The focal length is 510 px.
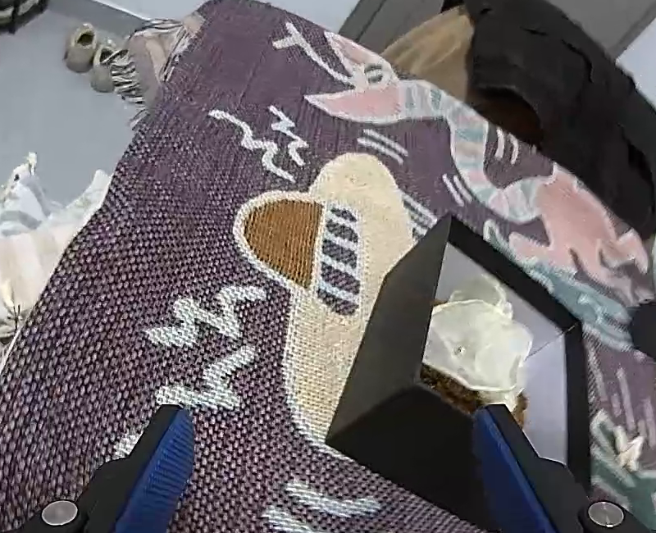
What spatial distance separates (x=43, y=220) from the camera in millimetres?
388

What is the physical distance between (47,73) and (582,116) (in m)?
1.38

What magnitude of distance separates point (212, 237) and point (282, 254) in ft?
0.12

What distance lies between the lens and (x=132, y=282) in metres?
0.18

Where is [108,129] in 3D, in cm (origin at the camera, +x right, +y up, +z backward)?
(-59.7, 37.7, -125.1)

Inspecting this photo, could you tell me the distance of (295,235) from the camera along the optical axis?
0.26 metres

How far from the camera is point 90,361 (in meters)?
0.16

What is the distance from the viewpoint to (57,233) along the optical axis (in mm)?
367

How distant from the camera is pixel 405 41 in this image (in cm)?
67.4

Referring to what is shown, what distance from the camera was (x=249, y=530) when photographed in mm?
158

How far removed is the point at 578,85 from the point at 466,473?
0.64 meters

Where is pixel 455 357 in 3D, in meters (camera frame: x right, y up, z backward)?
(0.050, -0.035, -0.190)

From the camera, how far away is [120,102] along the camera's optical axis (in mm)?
1334

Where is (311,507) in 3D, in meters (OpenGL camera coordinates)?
(-0.006, -0.091, -0.175)

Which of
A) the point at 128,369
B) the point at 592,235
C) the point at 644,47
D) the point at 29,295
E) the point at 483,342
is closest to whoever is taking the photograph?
the point at 128,369

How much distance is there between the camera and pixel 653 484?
310 millimetres

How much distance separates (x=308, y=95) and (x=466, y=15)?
384mm

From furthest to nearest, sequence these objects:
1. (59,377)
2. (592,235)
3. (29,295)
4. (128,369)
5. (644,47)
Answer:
(644,47), (592,235), (29,295), (128,369), (59,377)

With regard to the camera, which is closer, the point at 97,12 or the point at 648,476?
the point at 648,476

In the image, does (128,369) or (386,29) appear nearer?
(128,369)

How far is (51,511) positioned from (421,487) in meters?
0.16

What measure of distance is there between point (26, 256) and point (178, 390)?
0.778 feet

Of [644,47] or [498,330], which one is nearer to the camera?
[498,330]
